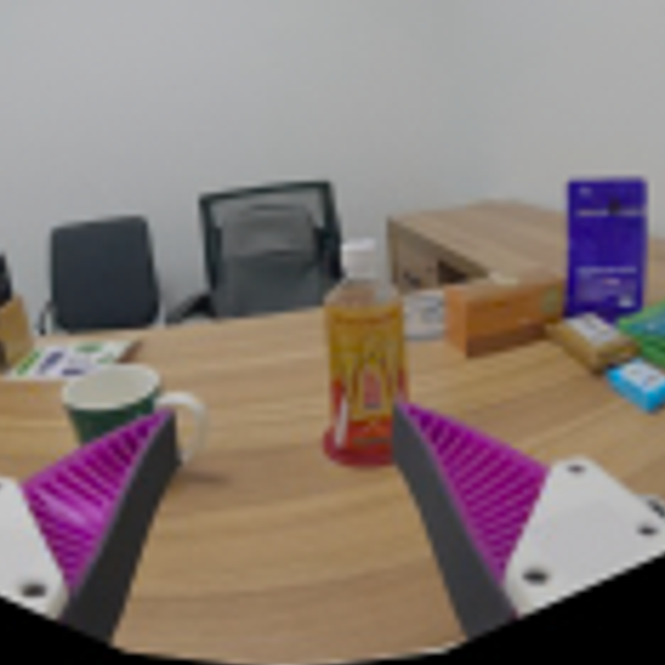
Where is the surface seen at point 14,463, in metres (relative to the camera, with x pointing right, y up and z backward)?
(-0.314, -0.154, -0.421)

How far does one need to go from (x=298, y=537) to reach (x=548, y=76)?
1.42 meters

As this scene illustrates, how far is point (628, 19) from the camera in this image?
33.46 inches

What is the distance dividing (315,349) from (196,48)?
141.3 centimetres

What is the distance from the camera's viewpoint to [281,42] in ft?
5.23

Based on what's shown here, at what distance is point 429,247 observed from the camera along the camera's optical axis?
1.25 m

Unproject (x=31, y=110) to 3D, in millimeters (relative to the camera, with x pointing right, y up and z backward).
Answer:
(-1121, 772, -1459)

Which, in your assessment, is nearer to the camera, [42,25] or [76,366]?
[76,366]

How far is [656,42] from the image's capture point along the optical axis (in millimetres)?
798

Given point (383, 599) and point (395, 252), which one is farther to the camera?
point (395, 252)

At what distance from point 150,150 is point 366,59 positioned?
89.8 cm

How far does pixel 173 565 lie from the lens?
0.32 metres

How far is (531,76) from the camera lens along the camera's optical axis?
1.31 metres

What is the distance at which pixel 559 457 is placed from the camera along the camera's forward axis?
39.2cm

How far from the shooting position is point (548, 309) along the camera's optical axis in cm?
60.5

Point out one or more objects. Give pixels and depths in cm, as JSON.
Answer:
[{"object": "wooden table", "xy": [275, 525], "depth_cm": 36.1}, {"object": "white cup", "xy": [116, 412], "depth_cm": 35.9}, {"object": "upright purple box", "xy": [611, 241], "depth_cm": 58.4}]

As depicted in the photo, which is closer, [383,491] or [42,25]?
[383,491]

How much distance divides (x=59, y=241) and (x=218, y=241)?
1.970 feet
